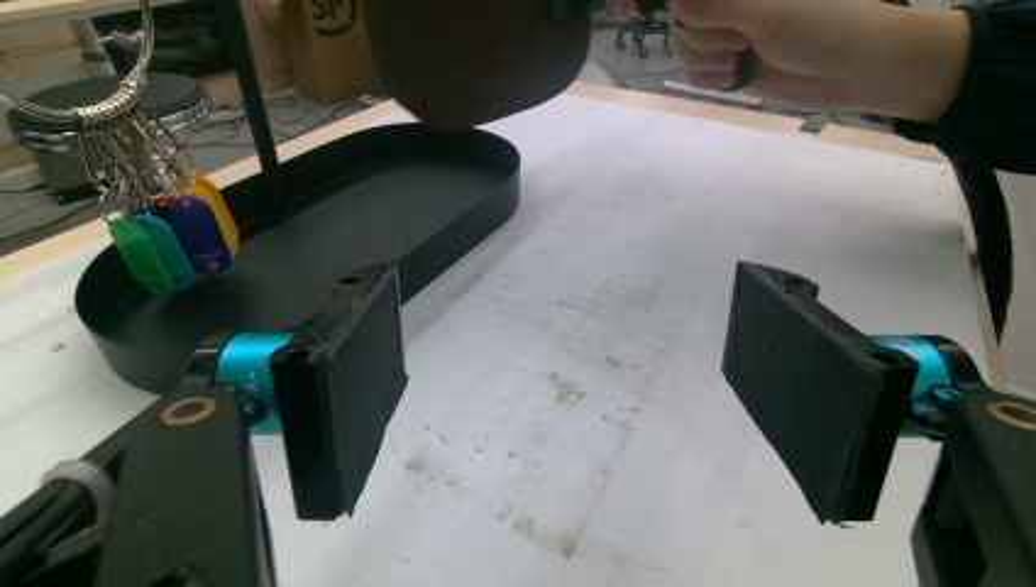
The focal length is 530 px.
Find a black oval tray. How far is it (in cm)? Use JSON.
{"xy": [404, 189], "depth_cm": 41.3}
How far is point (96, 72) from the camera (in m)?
1.486
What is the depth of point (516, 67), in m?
0.265
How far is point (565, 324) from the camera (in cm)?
28.7
